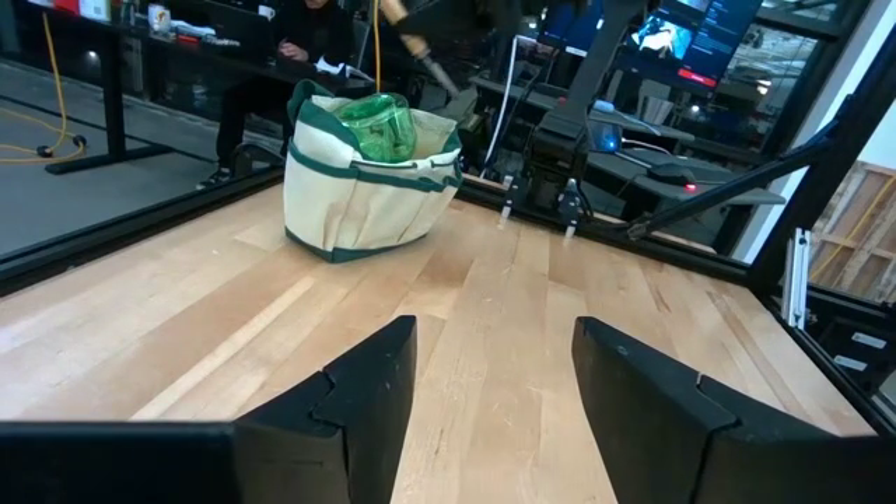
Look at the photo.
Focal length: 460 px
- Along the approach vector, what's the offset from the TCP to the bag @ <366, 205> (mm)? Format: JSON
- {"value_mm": 342}
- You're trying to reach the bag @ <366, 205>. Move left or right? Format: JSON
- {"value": "left"}
